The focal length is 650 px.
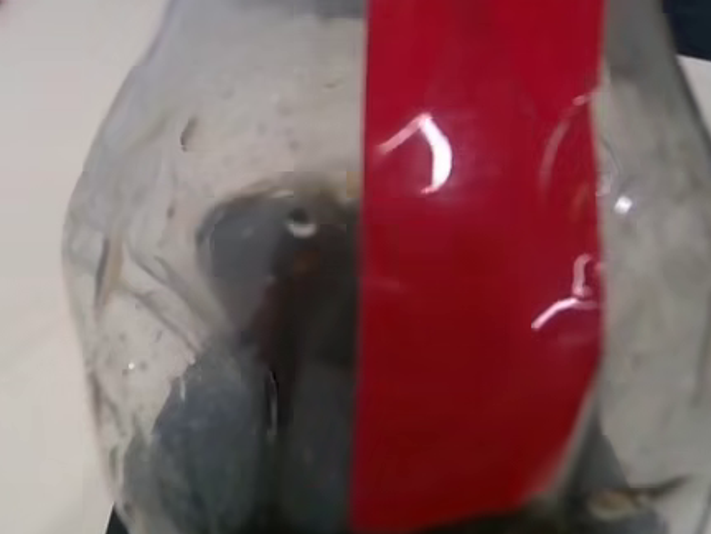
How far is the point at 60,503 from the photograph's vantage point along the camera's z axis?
0.190m

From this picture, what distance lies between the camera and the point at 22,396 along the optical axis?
0.218 metres

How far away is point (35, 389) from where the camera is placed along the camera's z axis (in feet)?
0.726

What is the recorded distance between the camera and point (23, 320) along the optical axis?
0.246 m

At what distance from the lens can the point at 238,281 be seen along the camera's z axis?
0.607 ft
